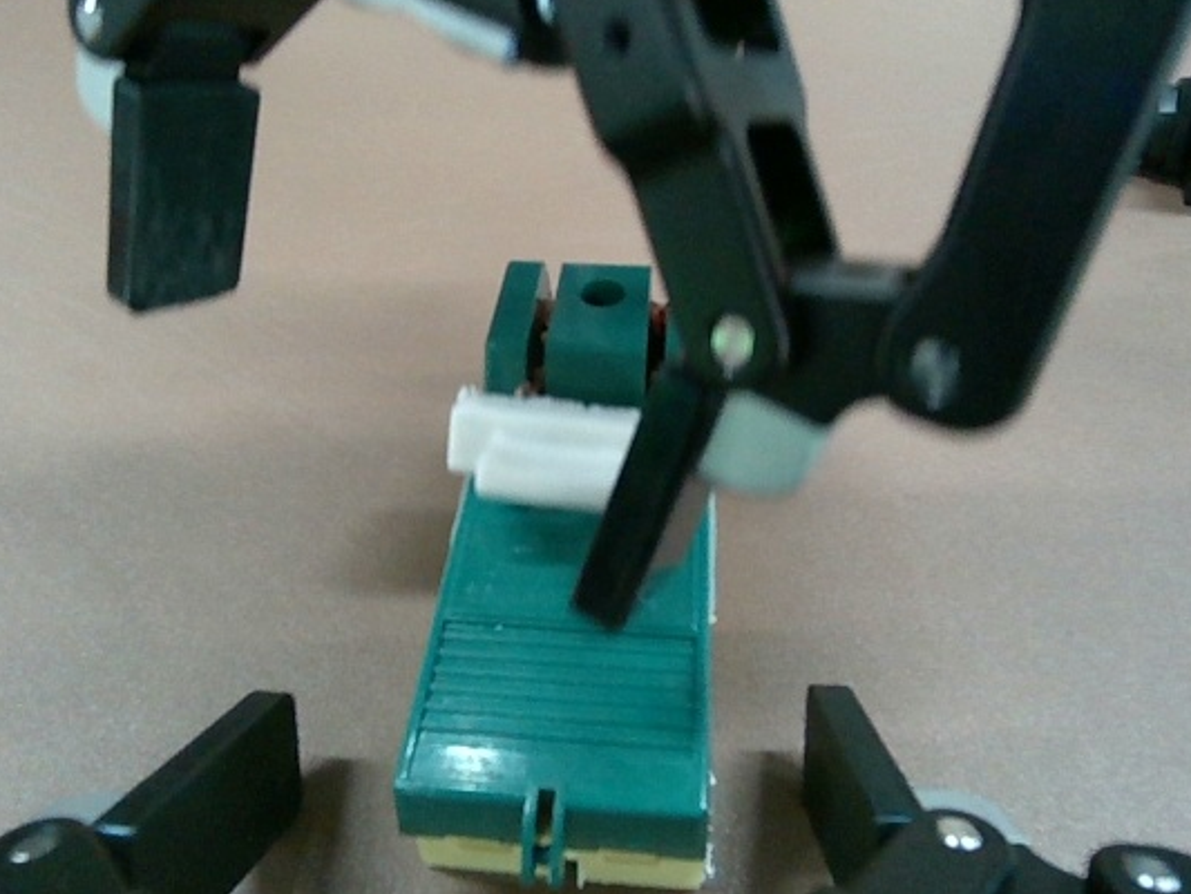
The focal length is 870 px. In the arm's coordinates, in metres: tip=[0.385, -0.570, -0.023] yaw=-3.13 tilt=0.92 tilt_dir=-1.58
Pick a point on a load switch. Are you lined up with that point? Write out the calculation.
Load switch: pixel (561, 691)
Where the gripper would land, going straight down: (547, 734)
Error right in the picture ≈ 0.004 m
Error up in the picture ≈ -0.015 m, after correcting for the viewing angle (in raw pixels, the point is above the landing spot)
Picture right, in the arm's axes = (cos(yaw), sin(yaw)) = (cos(-3.13), sin(-3.13)) = (-1.000, -0.012)
Picture up, in the arm's axes = (-sin(yaw), cos(yaw)) = (0.012, -1.000)
Move = error right * picture right + error up * picture up = 0.004 * (-1.000, -0.012) + (-0.015) * (0.012, -1.000) = (-0.004, 0.015) m
Target = tip + move = (0.385, -0.570) + (-0.004, 0.015) = (0.381, -0.555) m
Distance to move = sqrt((-0.004)^2 + 0.015^2) = 0.016 m
Lined up (within 0.02 m)? 0.016 < 0.02, so yes
